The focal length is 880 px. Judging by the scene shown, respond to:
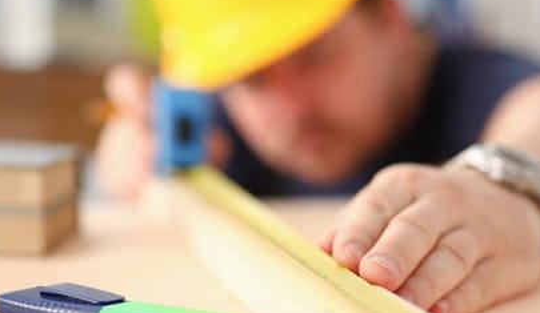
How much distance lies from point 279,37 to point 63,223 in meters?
0.40

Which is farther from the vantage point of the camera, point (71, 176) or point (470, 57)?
point (470, 57)

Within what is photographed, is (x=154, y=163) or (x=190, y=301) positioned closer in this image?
(x=190, y=301)

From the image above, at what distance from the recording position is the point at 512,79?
1.18 meters

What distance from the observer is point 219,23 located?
112 cm

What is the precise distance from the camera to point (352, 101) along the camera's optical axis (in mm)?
1222

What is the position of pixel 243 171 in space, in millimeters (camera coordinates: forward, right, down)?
(1513, -46, 25)

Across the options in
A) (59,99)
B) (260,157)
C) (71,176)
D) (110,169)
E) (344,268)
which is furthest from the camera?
(59,99)

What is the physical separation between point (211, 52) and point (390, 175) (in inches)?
22.9

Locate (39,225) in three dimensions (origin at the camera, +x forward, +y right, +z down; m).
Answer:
(0.71, -0.18, 0.06)

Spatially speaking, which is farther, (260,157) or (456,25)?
(456,25)

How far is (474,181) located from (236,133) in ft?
3.03

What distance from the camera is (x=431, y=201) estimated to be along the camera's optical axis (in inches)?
21.4

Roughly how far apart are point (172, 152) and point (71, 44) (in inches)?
36.3

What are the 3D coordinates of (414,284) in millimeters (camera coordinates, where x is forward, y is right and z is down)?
(486, 80, 71)

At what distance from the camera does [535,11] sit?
190cm

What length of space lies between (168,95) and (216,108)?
0.49m

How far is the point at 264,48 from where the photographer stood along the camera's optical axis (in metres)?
1.09

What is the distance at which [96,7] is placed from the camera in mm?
1925

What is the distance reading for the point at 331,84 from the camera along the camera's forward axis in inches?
46.9

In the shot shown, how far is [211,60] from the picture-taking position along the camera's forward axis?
1.12m

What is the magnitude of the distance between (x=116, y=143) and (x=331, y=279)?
0.81m

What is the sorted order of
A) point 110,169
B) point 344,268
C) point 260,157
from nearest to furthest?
point 344,268 < point 110,169 < point 260,157
